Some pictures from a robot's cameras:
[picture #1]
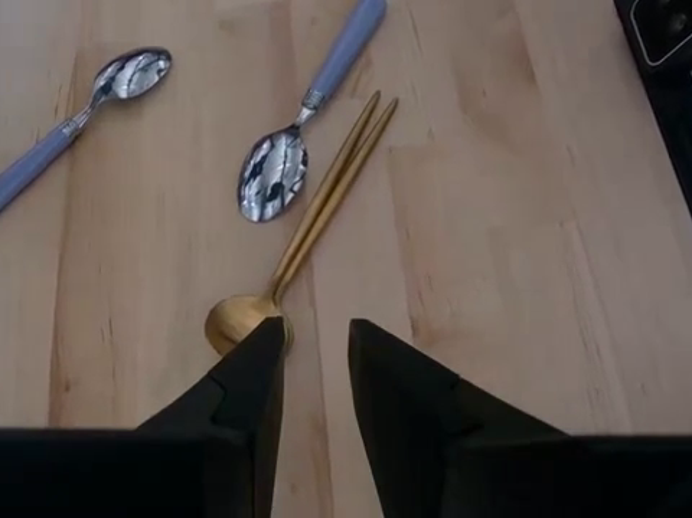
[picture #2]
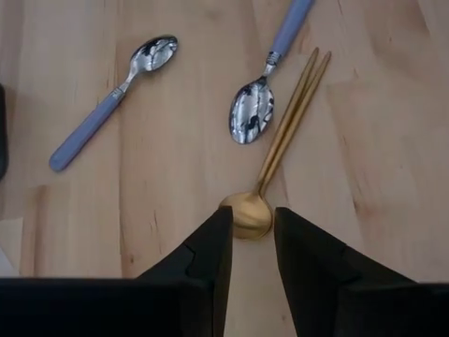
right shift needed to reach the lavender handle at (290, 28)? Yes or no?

yes

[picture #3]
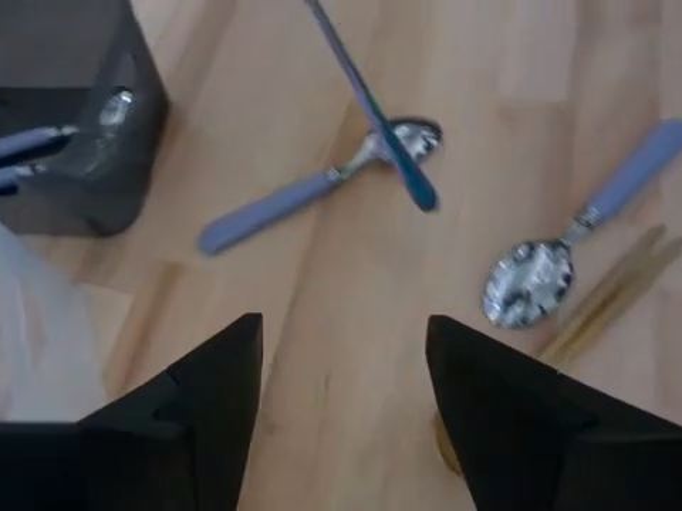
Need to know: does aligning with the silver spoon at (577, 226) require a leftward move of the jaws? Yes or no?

no

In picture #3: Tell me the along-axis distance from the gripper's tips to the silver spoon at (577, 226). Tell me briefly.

Roughly 0.147 m ahead of the tips.

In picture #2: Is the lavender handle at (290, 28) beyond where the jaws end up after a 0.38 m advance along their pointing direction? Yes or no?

no

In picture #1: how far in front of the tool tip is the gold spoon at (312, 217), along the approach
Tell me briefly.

The gold spoon at (312, 217): 0.148 m.

